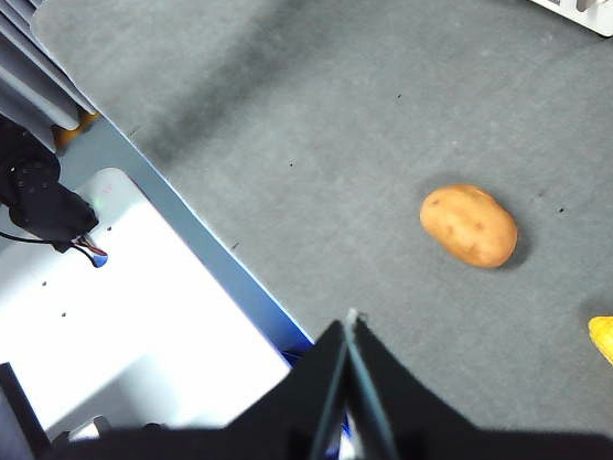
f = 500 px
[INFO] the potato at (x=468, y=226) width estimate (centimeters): 6.2
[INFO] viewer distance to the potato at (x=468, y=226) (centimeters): 42.6
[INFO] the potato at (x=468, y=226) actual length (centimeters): 9.0
